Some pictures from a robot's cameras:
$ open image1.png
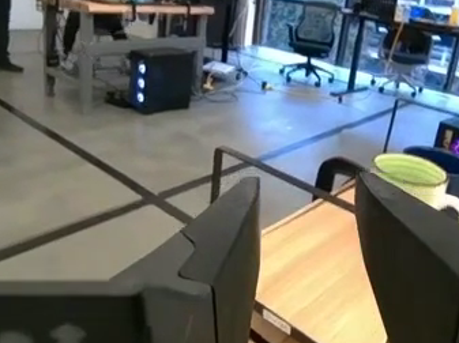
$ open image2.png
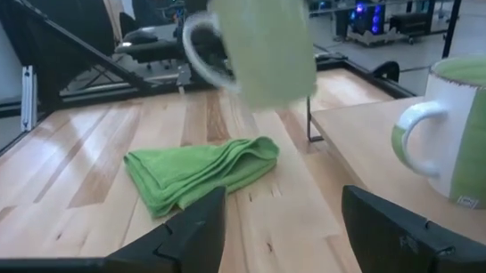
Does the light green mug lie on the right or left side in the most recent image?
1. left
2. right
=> 2
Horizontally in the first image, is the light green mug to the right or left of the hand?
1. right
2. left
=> 1
